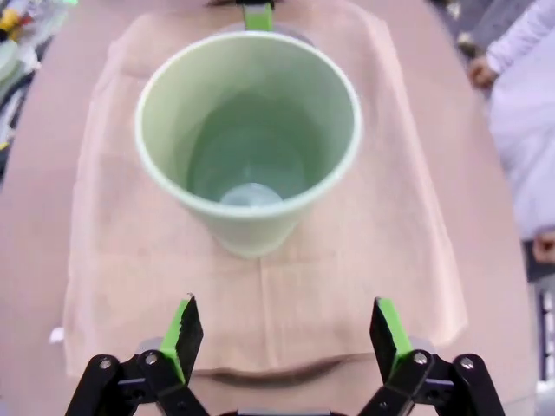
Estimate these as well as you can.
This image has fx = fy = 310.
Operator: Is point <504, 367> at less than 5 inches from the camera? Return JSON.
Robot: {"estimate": false}
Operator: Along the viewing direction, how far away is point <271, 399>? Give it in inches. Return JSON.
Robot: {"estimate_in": 9}
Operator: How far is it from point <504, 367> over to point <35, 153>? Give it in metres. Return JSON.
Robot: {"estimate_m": 0.56}
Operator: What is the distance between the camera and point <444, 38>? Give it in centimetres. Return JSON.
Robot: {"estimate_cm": 36}
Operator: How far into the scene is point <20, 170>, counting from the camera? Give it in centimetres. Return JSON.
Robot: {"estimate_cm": 27}
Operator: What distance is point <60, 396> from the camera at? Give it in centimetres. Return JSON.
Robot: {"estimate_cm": 21}
